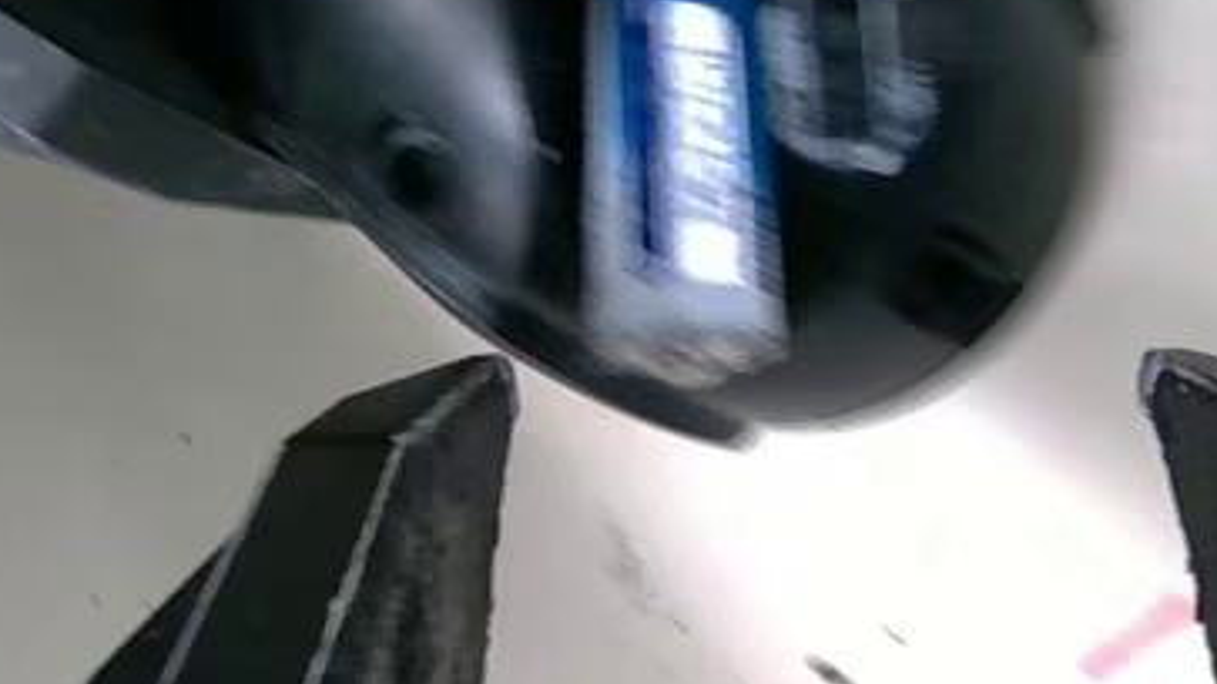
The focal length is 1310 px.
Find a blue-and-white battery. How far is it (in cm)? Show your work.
Position in the image: (682, 306)
Endpoints: (588, 135), (769, 135)
Apparent size = 769 - 588 = 181 px
True size: about 1.4 cm
Depth = focal length * true size / apparent size = 1310 * 1.4 / 181 = 10.1 cm
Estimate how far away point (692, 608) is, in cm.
13.0
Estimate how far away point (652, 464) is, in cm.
13.0
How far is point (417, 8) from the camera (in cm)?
10.2
